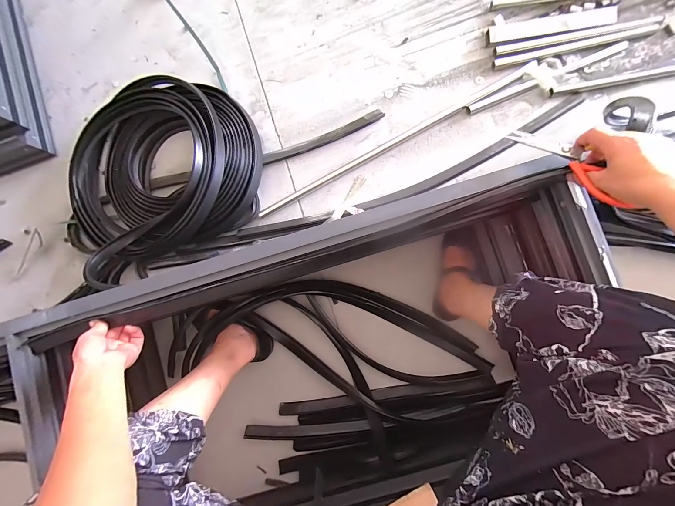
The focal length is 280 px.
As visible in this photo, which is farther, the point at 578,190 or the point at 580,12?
the point at 580,12

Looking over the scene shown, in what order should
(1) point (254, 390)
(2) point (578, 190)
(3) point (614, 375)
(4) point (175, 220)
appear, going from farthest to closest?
(1) point (254, 390) → (4) point (175, 220) → (2) point (578, 190) → (3) point (614, 375)

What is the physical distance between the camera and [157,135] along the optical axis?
79.1 centimetres

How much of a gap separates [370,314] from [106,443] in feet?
1.860

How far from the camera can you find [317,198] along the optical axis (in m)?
0.771

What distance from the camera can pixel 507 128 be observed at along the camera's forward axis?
29.76 inches

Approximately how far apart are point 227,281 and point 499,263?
559 mm

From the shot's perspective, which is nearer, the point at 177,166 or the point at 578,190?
the point at 578,190

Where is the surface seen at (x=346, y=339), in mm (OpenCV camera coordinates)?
(23, 227, 743)

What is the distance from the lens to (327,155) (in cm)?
77.9

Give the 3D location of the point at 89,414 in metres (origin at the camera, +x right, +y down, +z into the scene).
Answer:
(-0.308, 0.200, 0.352)

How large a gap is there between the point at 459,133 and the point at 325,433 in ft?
2.878

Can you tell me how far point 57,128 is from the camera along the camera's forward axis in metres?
0.811

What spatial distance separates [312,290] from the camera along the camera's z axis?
0.735 m

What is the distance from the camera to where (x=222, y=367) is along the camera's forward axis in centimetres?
58.3

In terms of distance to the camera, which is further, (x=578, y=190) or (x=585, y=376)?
(x=578, y=190)

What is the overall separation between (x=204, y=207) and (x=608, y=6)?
1.189 m

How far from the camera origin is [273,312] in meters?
0.732

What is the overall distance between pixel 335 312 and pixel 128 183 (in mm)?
640

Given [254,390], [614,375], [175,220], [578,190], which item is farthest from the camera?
[254,390]

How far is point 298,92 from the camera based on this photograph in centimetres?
80.2

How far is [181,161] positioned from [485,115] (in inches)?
33.58

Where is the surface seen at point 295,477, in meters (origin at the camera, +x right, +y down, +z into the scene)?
(-0.104, 0.564, 0.713)
